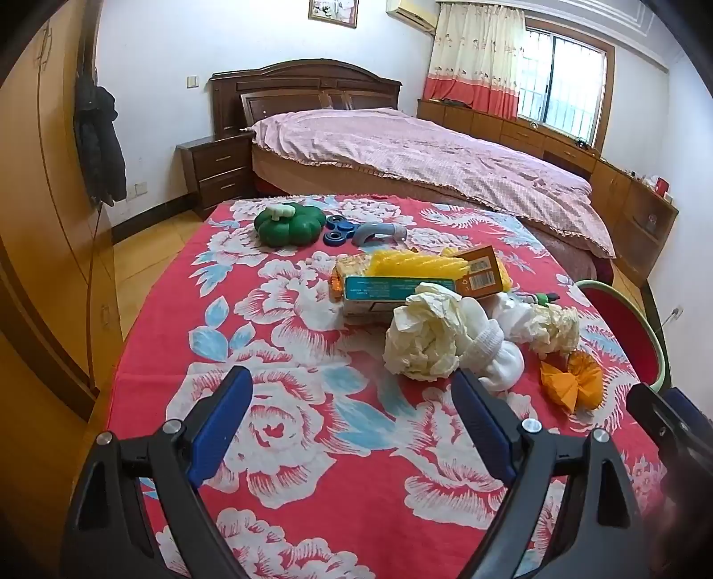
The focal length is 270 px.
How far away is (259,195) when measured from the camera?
1708 millimetres

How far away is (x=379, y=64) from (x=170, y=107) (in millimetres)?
2122

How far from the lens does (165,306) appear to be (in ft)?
0.789

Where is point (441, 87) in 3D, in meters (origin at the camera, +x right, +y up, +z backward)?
(1.117, 2.625, -2.613)

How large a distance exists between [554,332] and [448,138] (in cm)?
192.8

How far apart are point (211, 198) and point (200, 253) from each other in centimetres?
148.4

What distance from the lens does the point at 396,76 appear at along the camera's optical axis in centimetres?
238.1

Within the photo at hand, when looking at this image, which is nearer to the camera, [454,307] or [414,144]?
[454,307]

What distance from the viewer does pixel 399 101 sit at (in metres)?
2.651

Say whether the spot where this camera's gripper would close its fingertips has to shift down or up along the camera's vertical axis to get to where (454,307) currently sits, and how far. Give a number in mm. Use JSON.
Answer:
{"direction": "up", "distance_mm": 27}

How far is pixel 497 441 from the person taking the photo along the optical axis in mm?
65

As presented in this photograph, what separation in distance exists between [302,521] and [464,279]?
0.222m

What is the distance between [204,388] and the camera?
0.588 feet

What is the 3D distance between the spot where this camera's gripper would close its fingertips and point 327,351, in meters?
0.089

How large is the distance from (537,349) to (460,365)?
8.6 centimetres

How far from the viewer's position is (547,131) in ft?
7.015

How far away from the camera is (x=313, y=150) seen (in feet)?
3.973

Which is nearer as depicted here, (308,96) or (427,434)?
(427,434)

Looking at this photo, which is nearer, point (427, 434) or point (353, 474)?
point (353, 474)

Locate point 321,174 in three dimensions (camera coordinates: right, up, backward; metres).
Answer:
(-0.149, 0.561, -1.190)

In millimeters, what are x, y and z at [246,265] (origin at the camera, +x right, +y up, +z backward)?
(-123, 33, -297)

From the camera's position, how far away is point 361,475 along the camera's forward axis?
143 millimetres

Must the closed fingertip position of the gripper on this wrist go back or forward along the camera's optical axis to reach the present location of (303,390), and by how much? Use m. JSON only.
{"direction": "forward", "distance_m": 0.058}

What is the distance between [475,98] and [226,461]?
3.708 m

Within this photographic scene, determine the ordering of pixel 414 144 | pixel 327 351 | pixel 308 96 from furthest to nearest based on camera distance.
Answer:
pixel 308 96 > pixel 414 144 > pixel 327 351

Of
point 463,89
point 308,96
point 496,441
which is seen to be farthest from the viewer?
point 463,89

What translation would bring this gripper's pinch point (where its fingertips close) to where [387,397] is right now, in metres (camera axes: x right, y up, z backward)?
(0.025, -0.039, -0.057)
